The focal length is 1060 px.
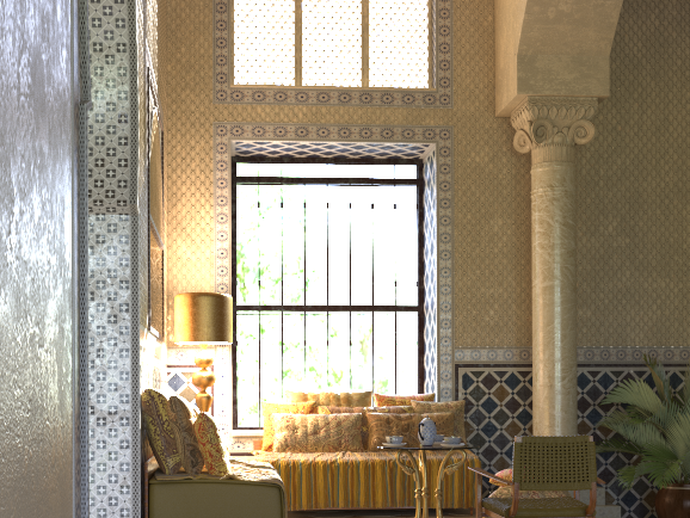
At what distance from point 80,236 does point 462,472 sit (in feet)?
27.1

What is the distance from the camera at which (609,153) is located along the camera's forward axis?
1512cm

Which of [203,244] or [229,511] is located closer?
[229,511]

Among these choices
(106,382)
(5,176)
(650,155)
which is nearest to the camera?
(5,176)

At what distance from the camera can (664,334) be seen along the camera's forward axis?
1486 cm

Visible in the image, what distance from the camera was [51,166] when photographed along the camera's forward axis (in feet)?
16.0

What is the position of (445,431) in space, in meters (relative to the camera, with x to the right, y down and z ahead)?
(1.31, 2.23, 13.59)

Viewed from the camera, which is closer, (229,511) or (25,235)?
(25,235)

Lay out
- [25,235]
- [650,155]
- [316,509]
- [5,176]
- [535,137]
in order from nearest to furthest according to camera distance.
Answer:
[5,176], [25,235], [316,509], [535,137], [650,155]

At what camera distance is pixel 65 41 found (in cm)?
538

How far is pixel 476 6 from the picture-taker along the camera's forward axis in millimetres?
15152

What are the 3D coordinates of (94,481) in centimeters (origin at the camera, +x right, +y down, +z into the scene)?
(-216, 192, 893)

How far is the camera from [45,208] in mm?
4696

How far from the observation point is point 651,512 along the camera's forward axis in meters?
14.5

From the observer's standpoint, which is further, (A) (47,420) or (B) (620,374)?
(B) (620,374)

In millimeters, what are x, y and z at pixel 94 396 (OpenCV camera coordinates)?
(-2168, 1189, 9035)

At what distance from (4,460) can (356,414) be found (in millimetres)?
10110

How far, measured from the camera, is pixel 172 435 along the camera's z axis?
9.72 metres

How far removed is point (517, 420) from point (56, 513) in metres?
10.5

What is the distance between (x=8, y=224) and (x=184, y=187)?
34.7ft

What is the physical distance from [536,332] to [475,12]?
4.55 meters

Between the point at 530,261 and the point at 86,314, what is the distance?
991 centimetres

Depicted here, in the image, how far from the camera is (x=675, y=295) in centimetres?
1495
